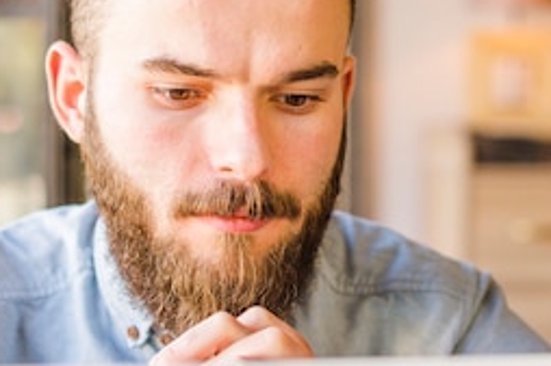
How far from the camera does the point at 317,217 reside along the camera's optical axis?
1.30 m

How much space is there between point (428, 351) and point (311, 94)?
337mm

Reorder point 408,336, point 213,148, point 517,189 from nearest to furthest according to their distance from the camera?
1. point 213,148
2. point 408,336
3. point 517,189

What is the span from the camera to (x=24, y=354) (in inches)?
56.5

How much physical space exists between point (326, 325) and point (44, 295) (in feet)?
0.78

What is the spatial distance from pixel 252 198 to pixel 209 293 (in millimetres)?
86

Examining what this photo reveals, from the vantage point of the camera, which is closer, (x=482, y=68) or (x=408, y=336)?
(x=408, y=336)

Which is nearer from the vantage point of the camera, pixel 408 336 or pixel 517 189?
pixel 408 336

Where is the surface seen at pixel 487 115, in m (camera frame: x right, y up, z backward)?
(0.60, 0.19, -4.97)

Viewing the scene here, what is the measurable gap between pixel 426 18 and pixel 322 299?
3.61 meters

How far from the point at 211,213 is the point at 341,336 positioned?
292 millimetres

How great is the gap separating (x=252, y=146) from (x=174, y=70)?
0.26 feet

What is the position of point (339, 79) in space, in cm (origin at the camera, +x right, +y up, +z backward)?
(5, 8, -130)

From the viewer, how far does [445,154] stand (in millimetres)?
4620

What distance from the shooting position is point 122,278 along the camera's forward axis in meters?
1.39

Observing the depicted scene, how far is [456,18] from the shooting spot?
5022 mm

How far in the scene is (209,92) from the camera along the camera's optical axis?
1232 mm

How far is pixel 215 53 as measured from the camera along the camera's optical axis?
1226 mm

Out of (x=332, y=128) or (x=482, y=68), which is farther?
(x=482, y=68)

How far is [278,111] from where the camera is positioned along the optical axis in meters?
1.25

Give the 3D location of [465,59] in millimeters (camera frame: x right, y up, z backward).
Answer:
(546, 356, -5031)

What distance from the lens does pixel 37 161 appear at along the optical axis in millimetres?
3006

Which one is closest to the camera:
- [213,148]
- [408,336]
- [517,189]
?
[213,148]
